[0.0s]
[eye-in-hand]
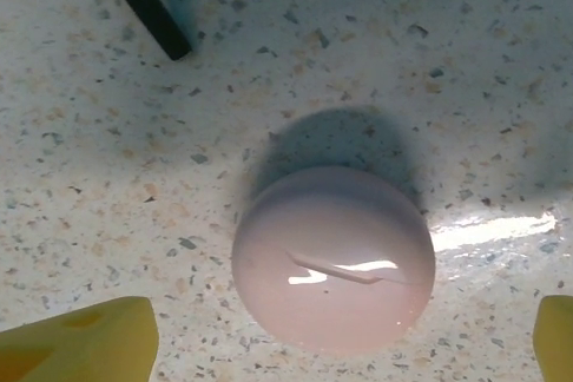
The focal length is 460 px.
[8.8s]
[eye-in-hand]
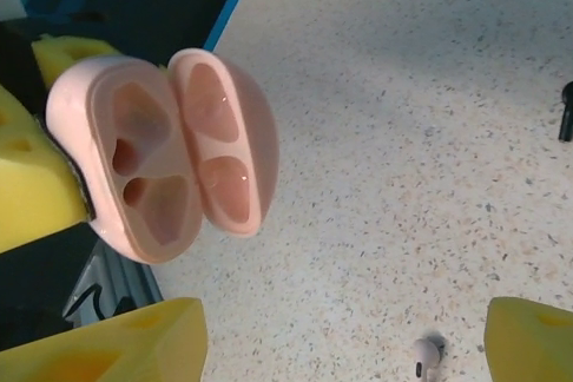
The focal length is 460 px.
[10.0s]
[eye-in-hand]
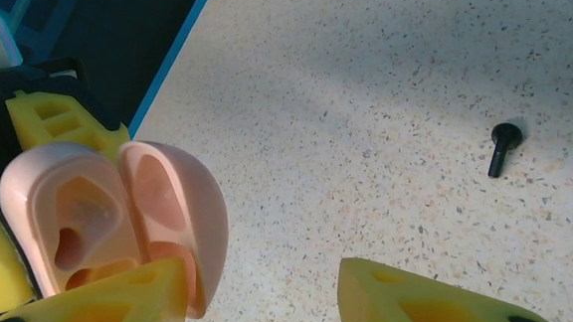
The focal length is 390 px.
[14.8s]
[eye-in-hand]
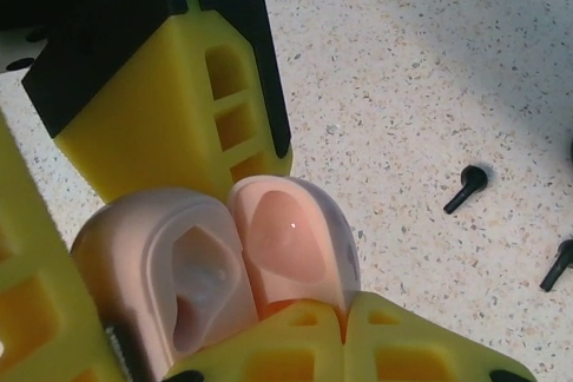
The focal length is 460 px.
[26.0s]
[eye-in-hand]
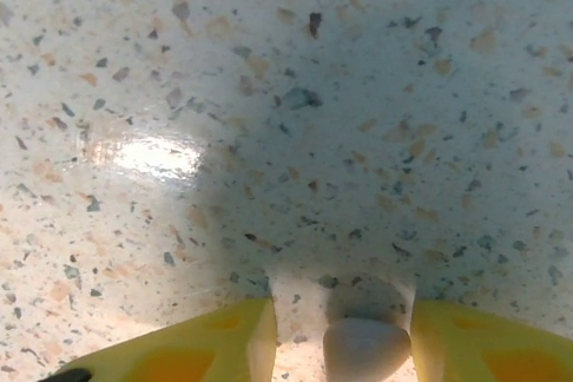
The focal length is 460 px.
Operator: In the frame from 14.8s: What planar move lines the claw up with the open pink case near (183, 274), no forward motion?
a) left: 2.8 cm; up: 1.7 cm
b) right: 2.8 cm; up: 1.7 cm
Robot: a
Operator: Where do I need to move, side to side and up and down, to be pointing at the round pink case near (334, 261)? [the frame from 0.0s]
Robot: left: 0.2 cm; up: 0.2 cm
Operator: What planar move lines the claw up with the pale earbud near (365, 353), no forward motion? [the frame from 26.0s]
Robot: right: 0.4 cm; down: 0.1 cm
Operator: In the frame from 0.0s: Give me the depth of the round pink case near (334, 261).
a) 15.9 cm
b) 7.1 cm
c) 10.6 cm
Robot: c
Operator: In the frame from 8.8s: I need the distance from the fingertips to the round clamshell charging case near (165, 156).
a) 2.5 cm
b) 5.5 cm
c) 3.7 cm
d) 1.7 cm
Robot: b
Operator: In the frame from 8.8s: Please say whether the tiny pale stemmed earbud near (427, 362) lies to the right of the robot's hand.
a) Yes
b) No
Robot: a
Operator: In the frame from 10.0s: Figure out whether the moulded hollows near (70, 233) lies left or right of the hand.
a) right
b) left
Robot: b
